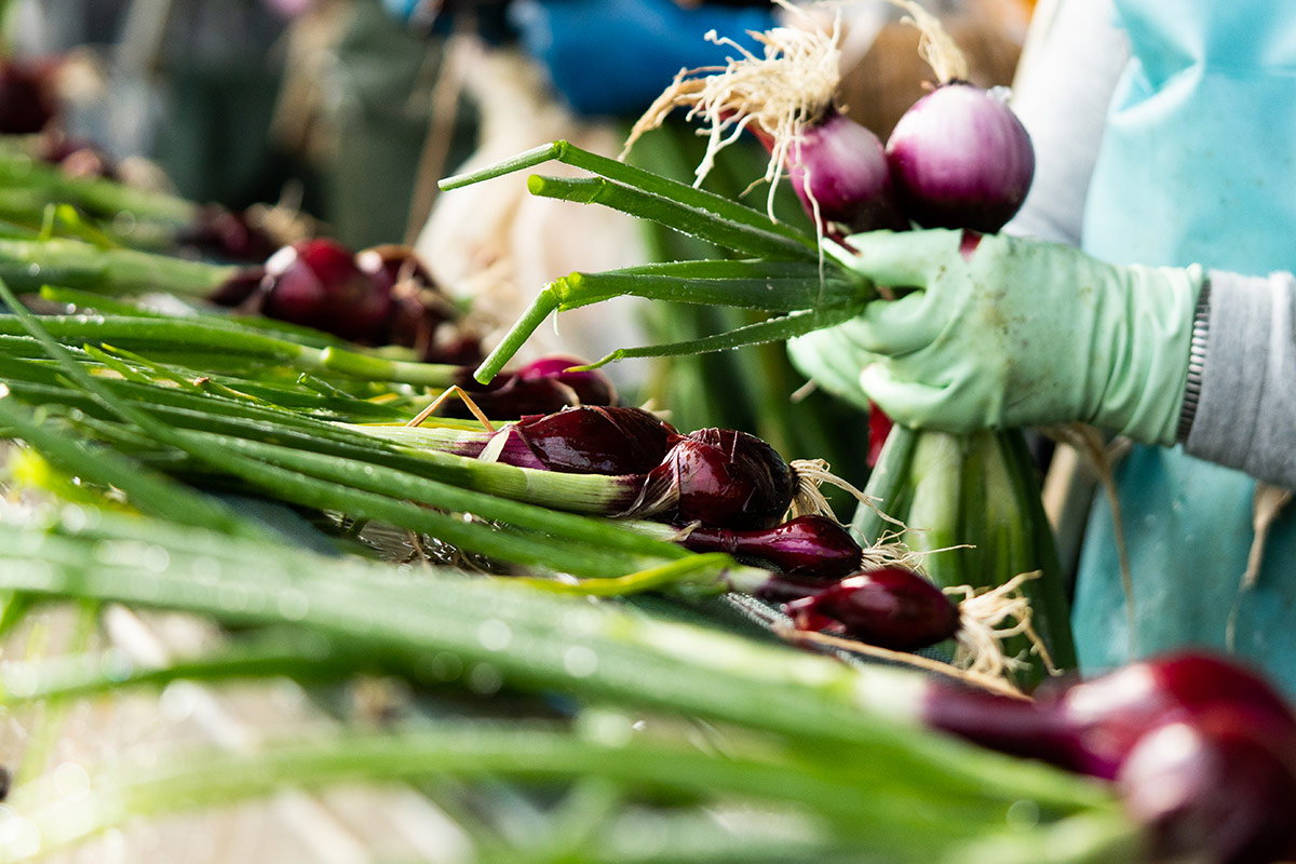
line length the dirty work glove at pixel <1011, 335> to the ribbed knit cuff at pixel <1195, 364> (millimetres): 100
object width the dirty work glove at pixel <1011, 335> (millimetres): 94
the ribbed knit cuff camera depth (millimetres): 820
